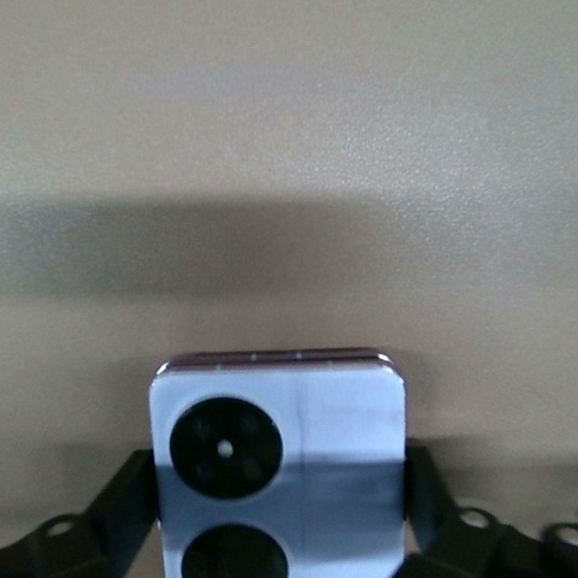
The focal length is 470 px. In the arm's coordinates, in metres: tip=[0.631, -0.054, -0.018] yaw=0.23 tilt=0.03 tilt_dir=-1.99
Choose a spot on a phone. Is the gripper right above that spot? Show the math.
Phone: pixel (279, 422)
Where the gripper would land: (281, 460)
Offset right in the picture ≈ 0.003 m
Offset up in the picture ≈ 0.028 m
Picture right, in the arm's axes = (cos(yaw), sin(yaw)) = (cos(0.23), sin(0.23)) = (0.974, 0.228)
Picture up, in the arm's axes = (-sin(yaw), cos(yaw)) = (-0.228, 0.974)
Move = offset right × picture right + offset up × picture up = 0.003 × (0.974, 0.228) + 0.028 × (-0.228, 0.974) = (-0.003, 0.028) m
Goal = tip + move = (0.631, -0.054) + (-0.003, 0.028) = (0.628, -0.026) m
Length of the move = √((-0.003)² + 0.028²) = 0.028 m
Lined up (within 0.02 m)? 0.028 ≥ 0.02, so no
